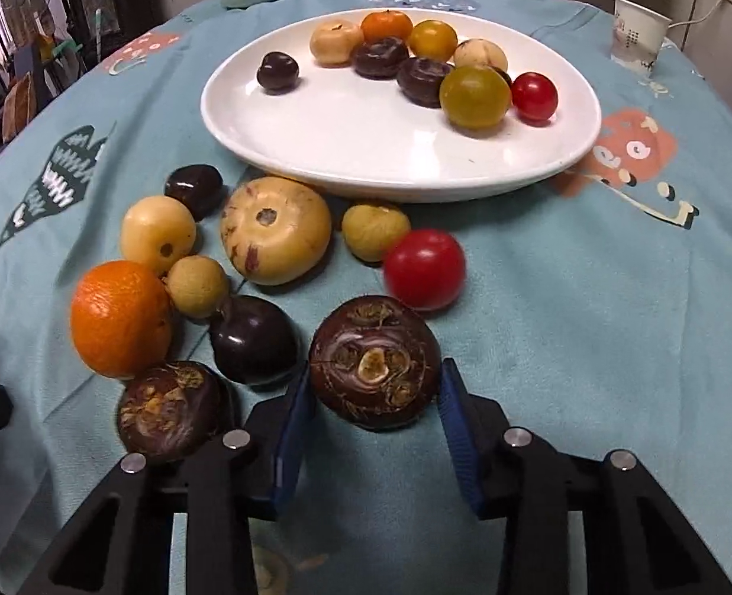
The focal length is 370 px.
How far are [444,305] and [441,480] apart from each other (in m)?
0.062

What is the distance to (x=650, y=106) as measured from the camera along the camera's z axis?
0.213m

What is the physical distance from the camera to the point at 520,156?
0.573 ft

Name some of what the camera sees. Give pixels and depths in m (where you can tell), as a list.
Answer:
- white plate (384,157): 0.182 m
- dark plum (254,340): 0.110 m
- counter (591,305): 0.132 m
- dark water chestnut (375,364)
- red tomato (423,269): 0.121 m

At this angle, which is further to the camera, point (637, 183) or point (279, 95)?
point (279, 95)

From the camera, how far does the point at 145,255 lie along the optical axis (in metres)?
0.139

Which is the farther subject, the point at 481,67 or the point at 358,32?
the point at 358,32

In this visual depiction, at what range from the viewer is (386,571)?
0.302ft

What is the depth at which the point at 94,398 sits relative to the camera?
12.3 cm

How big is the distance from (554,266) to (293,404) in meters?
0.119

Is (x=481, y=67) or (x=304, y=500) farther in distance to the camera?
(x=481, y=67)

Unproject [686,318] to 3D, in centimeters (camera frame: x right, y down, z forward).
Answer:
(15.0, 1.3, 12.2)

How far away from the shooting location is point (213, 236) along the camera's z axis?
0.546 feet

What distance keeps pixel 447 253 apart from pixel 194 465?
100mm

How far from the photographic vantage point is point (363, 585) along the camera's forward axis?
3.54 inches

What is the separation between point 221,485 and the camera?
0.209ft

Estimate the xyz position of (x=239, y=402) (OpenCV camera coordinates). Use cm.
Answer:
(-4.7, 3.9, 12.4)

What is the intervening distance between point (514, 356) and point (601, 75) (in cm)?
31.2
